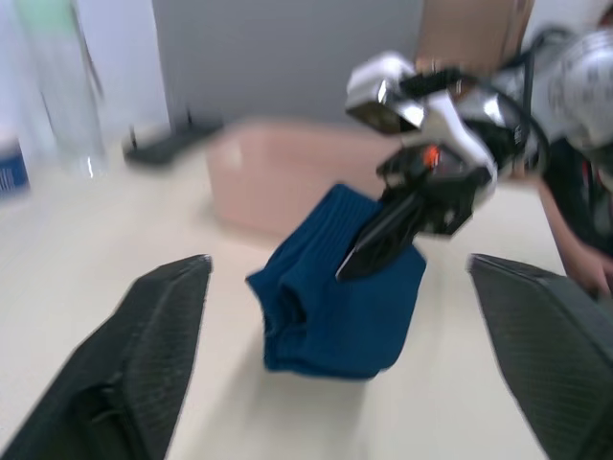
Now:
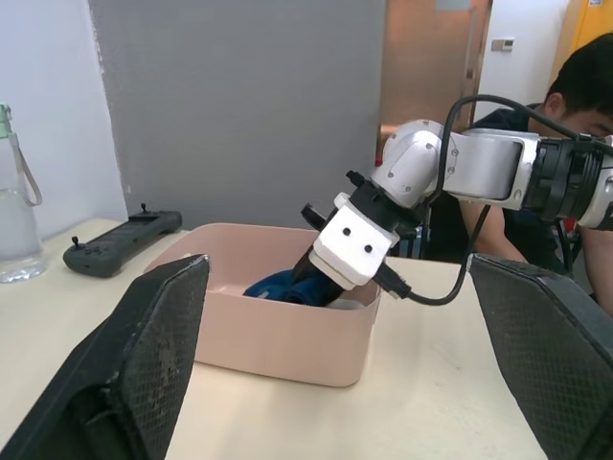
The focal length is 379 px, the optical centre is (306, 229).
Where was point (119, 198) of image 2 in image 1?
[161, 111]
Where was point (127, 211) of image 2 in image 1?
[169, 124]
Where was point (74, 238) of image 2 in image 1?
[130, 137]
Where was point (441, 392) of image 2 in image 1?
[452, 267]
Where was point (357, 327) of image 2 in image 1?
hidden
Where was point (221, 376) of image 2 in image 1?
[267, 245]
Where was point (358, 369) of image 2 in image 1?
hidden
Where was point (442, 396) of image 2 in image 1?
[453, 270]
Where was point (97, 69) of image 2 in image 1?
out of view
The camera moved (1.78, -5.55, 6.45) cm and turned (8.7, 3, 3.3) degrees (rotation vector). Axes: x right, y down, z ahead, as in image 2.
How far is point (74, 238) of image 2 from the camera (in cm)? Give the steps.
In image 1: (130, 137)
Lens distortion: small
Without the rotation = (130, 137) rotated by (-8.7, -3, -3.3) degrees = (106, 205)
Shift in y = 205 - 238 = -33 px
Pixels from centre = 205 - 229 = -24 px
Depth = (focal length * move down - pixels from centre * move ahead) / shift = (379 * (-5.55) - (-24) * 6.45) / (-33) = (-2103.45 - (-154.8)) / (-33) = -1948.65 / (-33) = 59.1 cm
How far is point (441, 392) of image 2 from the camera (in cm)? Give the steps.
In image 1: (452, 267)
Lens distortion: small
Without the rotation = (452, 267) rotated by (-8.7, -3, -3.3) degrees = (437, 317)
Shift in y = 317 - 392 = -75 px
Pixels from centre = 317 - 229 = 88 px
Depth = (focal length * move down - pixels from centre * move ahead) / shift = (379 * (-5.55) - 88 * 6.45) / (-75) = (-2103.45 - 567.6) / (-75) = -2671.05 / (-75) = 35.6 cm
